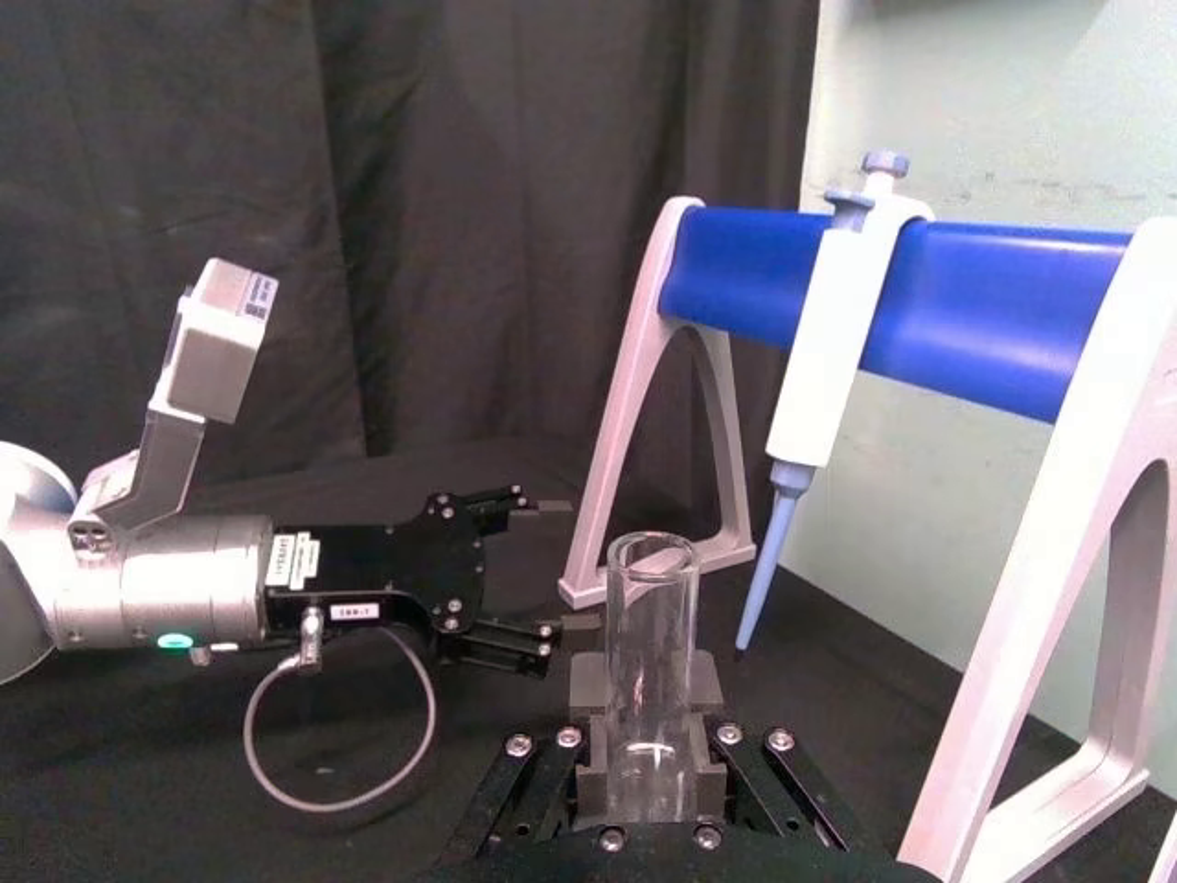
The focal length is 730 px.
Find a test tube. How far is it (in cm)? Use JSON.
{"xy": [651, 578], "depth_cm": 13.2}
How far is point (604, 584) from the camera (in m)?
0.532
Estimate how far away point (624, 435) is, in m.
0.495
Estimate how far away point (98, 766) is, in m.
0.370
